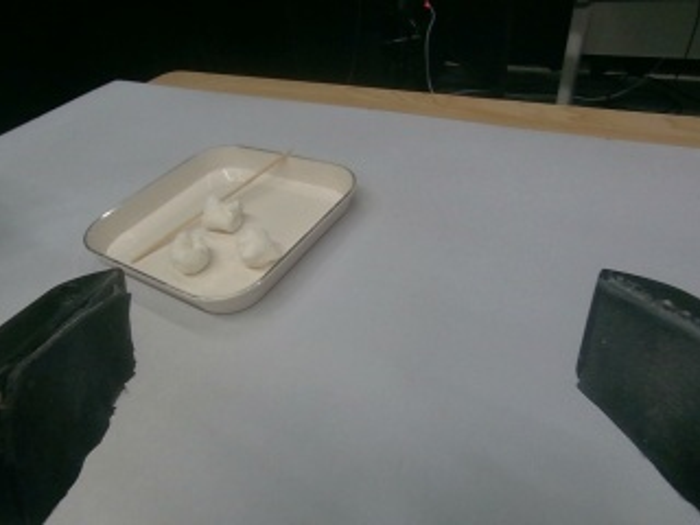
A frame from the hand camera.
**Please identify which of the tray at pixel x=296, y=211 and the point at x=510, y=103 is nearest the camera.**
the tray at pixel x=296, y=211

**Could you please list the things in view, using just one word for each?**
Tray, stick, lumps, table, gripper, cable

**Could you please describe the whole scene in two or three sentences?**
A shallow cream-coloured tray with a dark rim sits on a table with a pale covering, holding three soft white lumps and a thin wooden stick. Two dark gripper fingers reach in from the left and right edges of the photo. The background is mostly dark, with a cable and a small red light near the top.

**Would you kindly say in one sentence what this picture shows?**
The picture shows a cream-coloured tray with three white, cotton-like lumps and a thin stick in it, resting on a pale-covered table in front of an open gripper.

